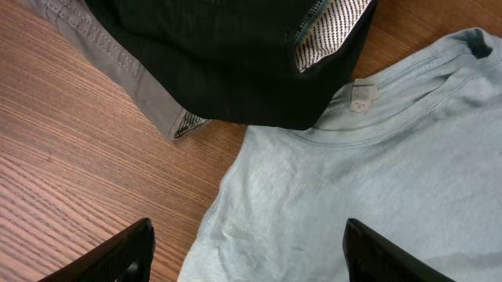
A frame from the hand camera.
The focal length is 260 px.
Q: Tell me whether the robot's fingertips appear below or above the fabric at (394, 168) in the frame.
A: Below
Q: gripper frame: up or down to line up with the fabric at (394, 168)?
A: Down
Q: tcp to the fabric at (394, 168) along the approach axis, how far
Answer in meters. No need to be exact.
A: 0.13 m
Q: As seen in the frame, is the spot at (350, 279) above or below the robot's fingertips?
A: Below
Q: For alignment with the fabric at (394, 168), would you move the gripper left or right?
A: Right
